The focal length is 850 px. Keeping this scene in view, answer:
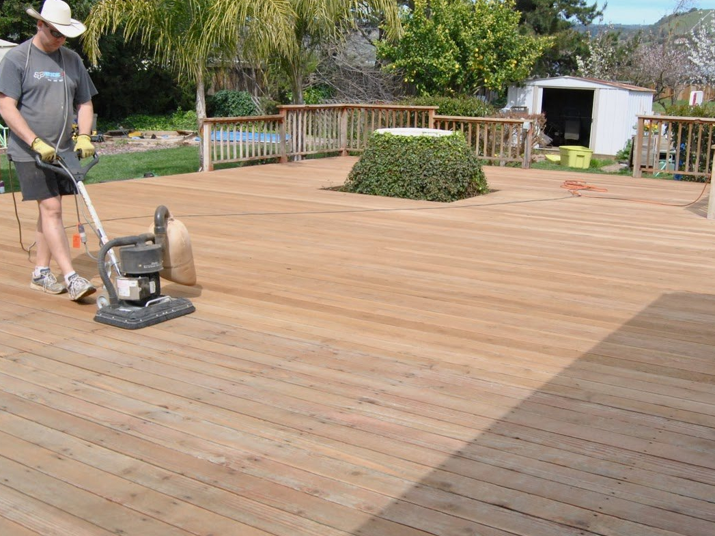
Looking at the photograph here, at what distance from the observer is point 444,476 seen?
232 cm

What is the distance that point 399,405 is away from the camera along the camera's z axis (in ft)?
9.23

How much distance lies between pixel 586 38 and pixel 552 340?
2438cm

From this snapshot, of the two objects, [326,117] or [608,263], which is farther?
[326,117]

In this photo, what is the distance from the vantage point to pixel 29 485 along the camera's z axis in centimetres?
221

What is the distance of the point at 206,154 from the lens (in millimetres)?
9593

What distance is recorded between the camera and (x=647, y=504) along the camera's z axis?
2.21 metres

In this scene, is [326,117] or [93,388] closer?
[93,388]

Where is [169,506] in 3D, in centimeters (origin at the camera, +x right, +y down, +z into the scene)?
(-47, 60, 212)

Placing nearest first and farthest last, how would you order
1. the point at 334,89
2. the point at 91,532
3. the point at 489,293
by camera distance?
the point at 91,532 < the point at 489,293 < the point at 334,89

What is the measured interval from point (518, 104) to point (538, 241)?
16265 mm

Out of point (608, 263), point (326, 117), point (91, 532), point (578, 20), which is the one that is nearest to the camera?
point (91, 532)

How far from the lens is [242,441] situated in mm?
2510

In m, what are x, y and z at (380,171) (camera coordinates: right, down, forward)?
(0.22, -0.92, 8.05)

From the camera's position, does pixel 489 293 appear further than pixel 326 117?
No

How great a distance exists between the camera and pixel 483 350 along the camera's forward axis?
340 cm

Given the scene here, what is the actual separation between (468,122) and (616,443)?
9468 mm

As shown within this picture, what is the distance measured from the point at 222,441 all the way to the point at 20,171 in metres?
2.02

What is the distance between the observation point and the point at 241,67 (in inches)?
599

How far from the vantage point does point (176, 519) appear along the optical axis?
206 cm

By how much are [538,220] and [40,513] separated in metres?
5.26

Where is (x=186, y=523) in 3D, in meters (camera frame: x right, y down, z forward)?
(-0.41, 0.62, 2.04)

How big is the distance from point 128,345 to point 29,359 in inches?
14.7
